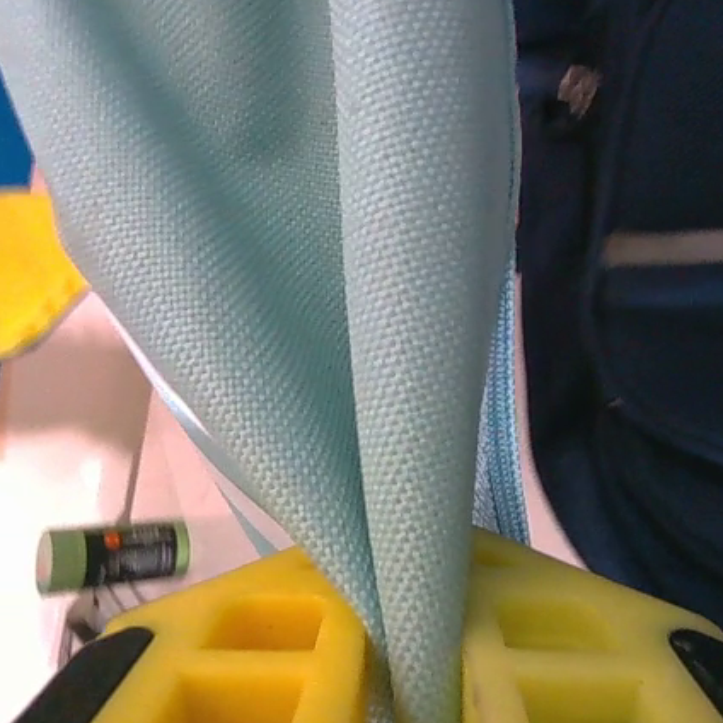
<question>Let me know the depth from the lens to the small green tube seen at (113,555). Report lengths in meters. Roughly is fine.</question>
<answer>0.52</answer>
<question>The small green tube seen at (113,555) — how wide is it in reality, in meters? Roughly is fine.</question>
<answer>0.04</answer>
